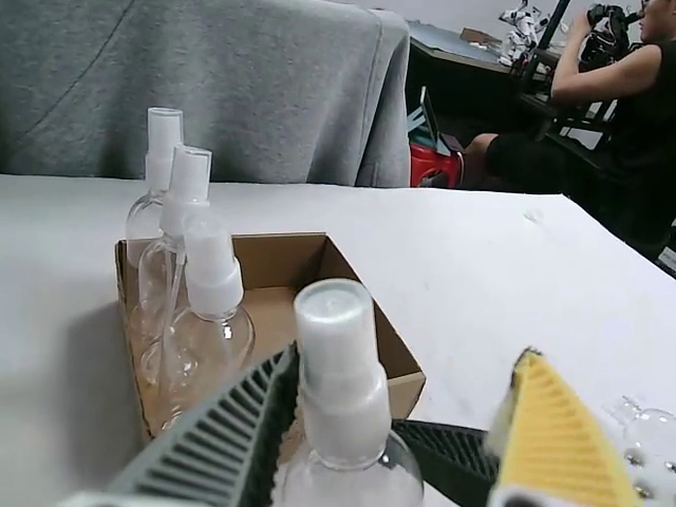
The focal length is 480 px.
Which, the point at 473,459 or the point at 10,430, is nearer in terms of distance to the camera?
the point at 473,459

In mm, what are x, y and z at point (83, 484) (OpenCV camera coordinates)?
(-126, 113, 235)

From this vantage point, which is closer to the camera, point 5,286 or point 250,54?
point 5,286

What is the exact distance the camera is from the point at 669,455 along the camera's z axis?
0.343 meters

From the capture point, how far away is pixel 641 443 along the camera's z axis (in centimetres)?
34.7

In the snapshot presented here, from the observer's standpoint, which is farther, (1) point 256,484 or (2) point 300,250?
(2) point 300,250

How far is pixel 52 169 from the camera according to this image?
0.436m

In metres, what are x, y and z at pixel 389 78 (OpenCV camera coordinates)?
(0.055, -0.193, 0.526)

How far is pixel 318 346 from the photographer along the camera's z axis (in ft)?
0.336

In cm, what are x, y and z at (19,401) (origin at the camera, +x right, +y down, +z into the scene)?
(-17.5, 8.1, 26.0)

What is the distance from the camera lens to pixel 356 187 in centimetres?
59.7

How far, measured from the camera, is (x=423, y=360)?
361mm

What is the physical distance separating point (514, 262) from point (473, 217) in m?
0.089

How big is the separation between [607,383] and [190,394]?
0.335 m

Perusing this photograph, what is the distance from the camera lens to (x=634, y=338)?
0.455 metres

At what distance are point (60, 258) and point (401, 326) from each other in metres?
0.266

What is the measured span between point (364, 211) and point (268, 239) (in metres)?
0.198

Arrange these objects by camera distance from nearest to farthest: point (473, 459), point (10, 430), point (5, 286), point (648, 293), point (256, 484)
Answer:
point (256, 484) → point (473, 459) → point (10, 430) → point (5, 286) → point (648, 293)

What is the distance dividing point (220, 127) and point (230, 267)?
1.021 ft

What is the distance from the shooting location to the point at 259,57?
43.1 centimetres

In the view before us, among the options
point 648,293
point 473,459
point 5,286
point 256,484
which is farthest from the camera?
point 648,293

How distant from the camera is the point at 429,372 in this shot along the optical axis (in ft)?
1.155

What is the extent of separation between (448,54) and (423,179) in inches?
15.68
